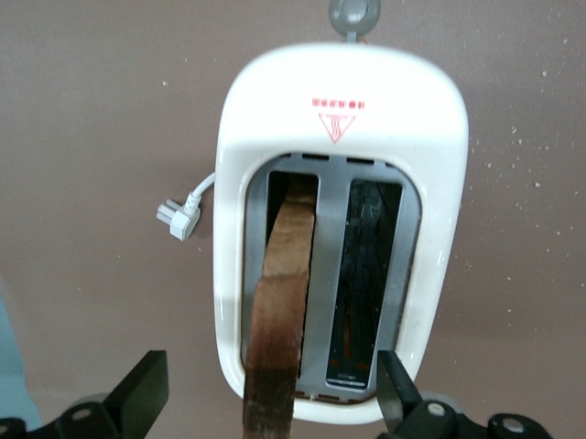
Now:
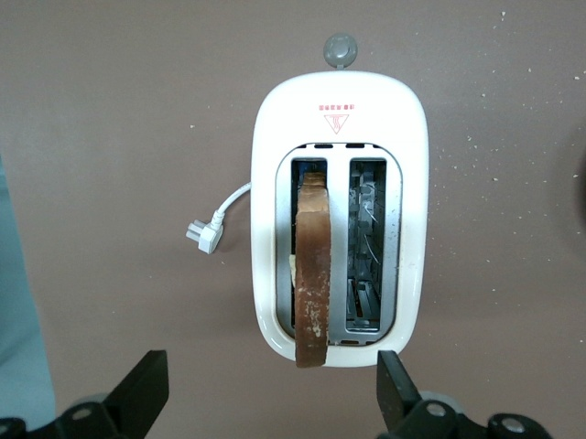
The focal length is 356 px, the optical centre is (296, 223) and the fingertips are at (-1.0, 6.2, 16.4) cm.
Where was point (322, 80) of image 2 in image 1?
[323, 57]
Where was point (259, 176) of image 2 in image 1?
[223, 189]
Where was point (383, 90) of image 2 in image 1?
[410, 78]
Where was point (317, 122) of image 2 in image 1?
[308, 122]
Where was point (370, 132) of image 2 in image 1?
[383, 144]
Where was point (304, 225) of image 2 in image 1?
[263, 310]
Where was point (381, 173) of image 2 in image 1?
[393, 194]
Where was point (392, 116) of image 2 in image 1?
[418, 124]
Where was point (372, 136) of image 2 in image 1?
[385, 150]
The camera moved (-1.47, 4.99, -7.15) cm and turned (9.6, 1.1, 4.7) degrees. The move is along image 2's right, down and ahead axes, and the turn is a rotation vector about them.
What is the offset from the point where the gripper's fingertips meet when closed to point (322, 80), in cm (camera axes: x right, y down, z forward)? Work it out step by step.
In image 1: (323, 57)
Lens distortion: small
With the camera's turn undone = (323, 57) rotated by (-9.6, -1.1, -4.7) degrees = (304, 124)
Parallax in y = 124 - 80 = 44 px
Pixels from centre = 124 - 223 = -99 px
Depth = (focal length * move down - pixels from centre * move ahead) / parallax = (356 * 4.99 - (-99) * (-7.15)) / 44 = (1776.44 - 707.85) / 44 = 1068.59 / 44 = 24.3 cm
Right of the camera = (x - centre x) * depth / focal length = (322 - 296) * 24.3 / 356 = 1.8 cm
Down from the camera = (y - centre y) * depth / focal length = (80 - 223) * 24.3 / 356 = -9.8 cm
Offset = (right, down, depth) - fingertips = (1.8, -9.8, 24.3) - (-1.0, 6.2, 16.4) = (2.8, -16.0, 7.9) cm
If I closed now, would that point be between the fingertips? no
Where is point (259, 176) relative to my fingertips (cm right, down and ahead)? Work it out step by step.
In image 1: (223, 189)
Lens distortion: small
With the camera's turn undone = (223, 189) rotated by (-9.6, -1.1, -4.7) degrees = (216, 255)
Parallax in y = 255 - 176 = 79 px
Pixels from centre = 255 - 223 = 32 px
Depth = (focal length * move down - pixels from centre * move ahead) / parallax = (356 * 4.99 - 32 * (-7.15)) / 79 = (1776.44 - (-228.8)) / 79 = 2005.24 / 79 = 25.4 cm
Right of the camera = (x - centre x) * depth / focal length = (259 - 296) * 25.4 / 356 = -2.6 cm
Down from the camera = (y - centre y) * depth / focal length = (176 - 223) * 25.4 / 356 = -3.4 cm
Offset = (right, down, depth) - fingertips = (-2.6, -3.4, 25.4) - (-1.0, 6.2, 16.4) = (-1.6, -9.6, 9.0) cm
If I closed now, would that point be between the fingertips? no
